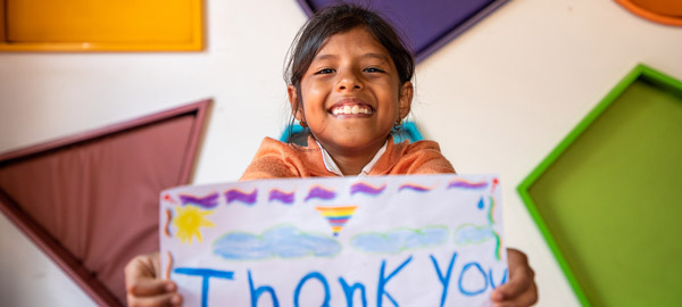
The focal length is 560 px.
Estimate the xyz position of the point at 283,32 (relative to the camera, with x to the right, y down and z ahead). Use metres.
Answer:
(-0.15, -0.31, 1.44)

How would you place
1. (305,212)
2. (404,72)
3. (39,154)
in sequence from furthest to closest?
(39,154) > (404,72) > (305,212)

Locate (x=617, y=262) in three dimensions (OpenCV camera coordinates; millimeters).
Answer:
(720, 282, 1463)

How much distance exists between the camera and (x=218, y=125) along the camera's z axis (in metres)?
1.44

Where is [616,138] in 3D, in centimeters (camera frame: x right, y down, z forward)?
(72, -4, 148)

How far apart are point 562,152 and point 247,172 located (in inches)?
38.4

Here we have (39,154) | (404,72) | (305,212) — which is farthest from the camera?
(39,154)

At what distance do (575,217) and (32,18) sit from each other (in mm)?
1489

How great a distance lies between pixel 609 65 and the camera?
4.84ft

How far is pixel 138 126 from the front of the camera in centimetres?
143

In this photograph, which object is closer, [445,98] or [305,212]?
[305,212]

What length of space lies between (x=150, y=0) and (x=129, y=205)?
525 mm

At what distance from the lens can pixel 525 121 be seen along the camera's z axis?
4.80 feet

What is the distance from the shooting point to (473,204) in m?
0.56

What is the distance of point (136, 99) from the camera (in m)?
1.44

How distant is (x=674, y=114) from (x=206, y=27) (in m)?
1.25

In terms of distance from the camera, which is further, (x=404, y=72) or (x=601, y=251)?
(x=601, y=251)

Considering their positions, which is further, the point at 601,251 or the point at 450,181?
the point at 601,251

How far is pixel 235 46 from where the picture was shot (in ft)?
4.75

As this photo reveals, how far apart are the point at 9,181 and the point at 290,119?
0.75 m

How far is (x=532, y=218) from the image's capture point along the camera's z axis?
1447mm

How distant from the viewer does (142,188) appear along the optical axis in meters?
1.42

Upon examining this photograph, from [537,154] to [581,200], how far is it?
0.56 feet
